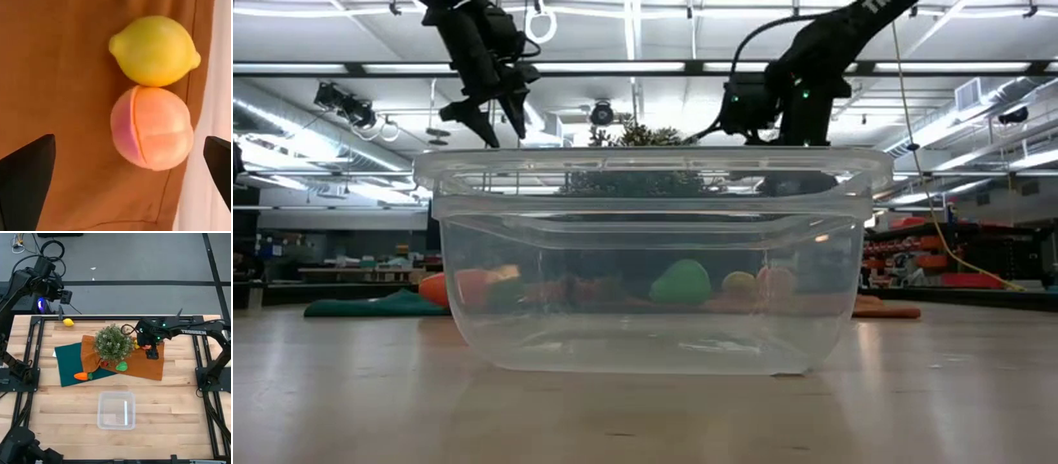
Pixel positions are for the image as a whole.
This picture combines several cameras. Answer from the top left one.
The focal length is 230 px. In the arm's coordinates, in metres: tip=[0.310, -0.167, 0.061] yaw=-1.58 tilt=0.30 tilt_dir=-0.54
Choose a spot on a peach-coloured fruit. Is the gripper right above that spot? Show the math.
Peach-coloured fruit: at (152, 136)
Spot straight below the gripper: (113, 130)
Error right in the image ≈ 0.021 m
Error up in the image ≈ -0.002 m
Image right, in the arm's axes = (cos(yaw), sin(yaw)) = (cos(-1.58), sin(-1.58)) = (-0.009, -1.000)
Image up, in the arm's axes = (-sin(yaw), cos(yaw)) = (1.000, -0.009)
Move = error right × image right + error up × image up = 0.021 × (-0.009, -1.000) + (-0.002) × (1.000, -0.009) = (-0.002, -0.021) m
New position = tip + move = (0.310, -0.167) + (-0.002, -0.021) = (0.308, -0.188) m
Length of the move = √((-0.002)² + (-0.021)²) = 0.021 m
Lined up (within 0.02 m)? 0.021 ≥ 0.02, so no
